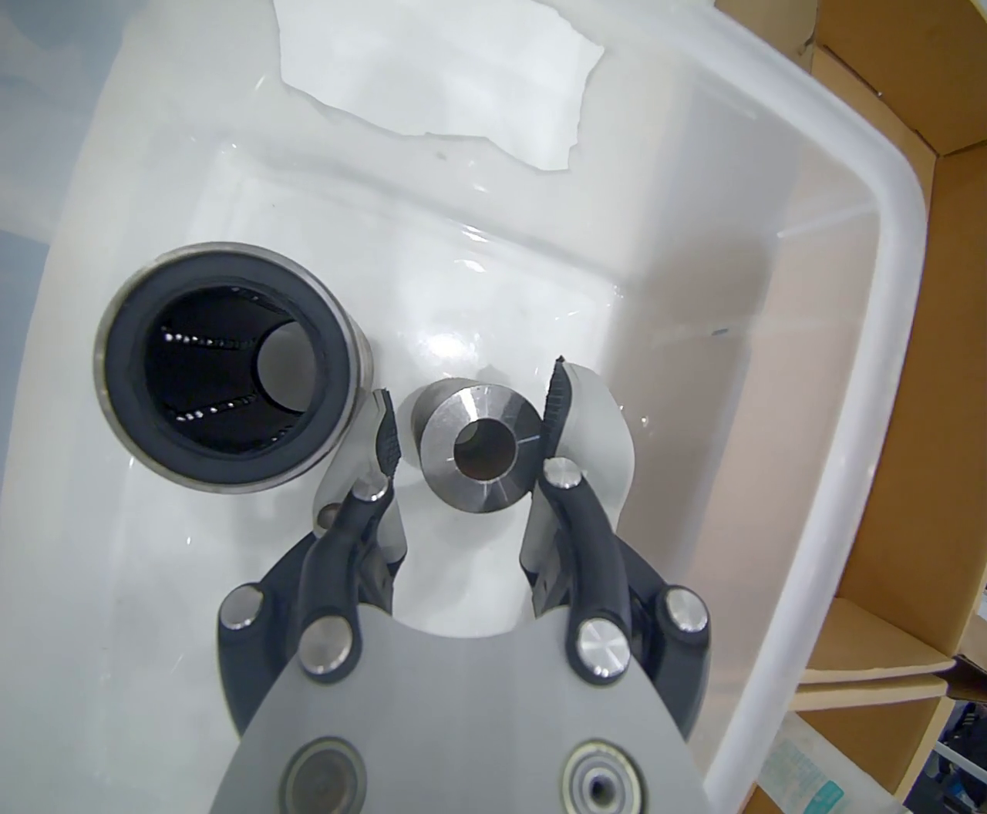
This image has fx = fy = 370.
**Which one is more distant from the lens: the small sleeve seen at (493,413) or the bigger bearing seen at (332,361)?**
The small sleeve.

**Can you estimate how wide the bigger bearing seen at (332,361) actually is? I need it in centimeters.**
5.1 centimeters.

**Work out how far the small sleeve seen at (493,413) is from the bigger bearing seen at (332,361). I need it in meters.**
0.046 meters.

